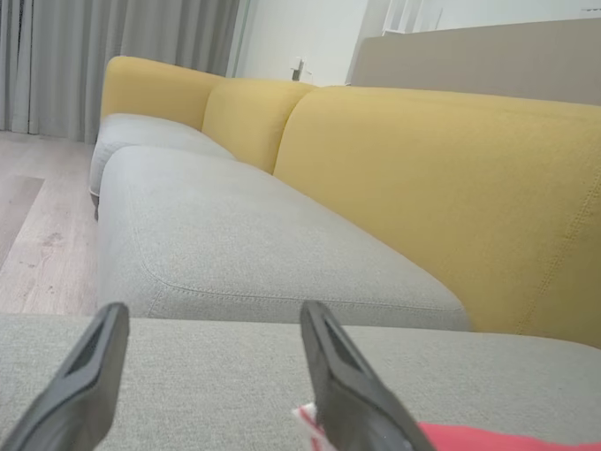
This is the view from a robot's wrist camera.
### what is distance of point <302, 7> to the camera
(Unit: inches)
around 95.7 inches

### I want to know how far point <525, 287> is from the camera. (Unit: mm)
around 751 millimetres

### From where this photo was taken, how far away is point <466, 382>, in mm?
around 383 millimetres

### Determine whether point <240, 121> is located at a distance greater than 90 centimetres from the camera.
yes

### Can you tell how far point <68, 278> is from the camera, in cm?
around 110.5 centimetres

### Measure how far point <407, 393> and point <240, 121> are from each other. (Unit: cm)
around 185.2 centimetres

